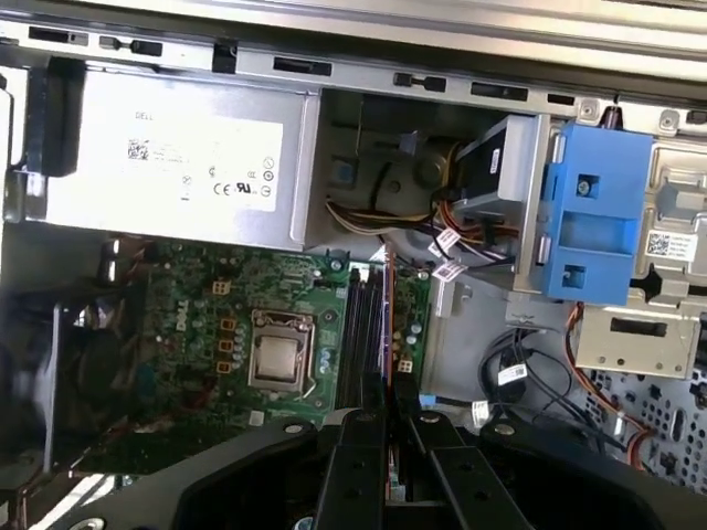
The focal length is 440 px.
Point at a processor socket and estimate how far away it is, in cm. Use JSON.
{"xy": [281, 342], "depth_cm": 36.0}
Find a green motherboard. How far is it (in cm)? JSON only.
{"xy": [246, 328], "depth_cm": 36.3}
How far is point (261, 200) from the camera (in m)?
0.214
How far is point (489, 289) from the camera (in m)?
0.254
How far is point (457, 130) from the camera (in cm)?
32.6
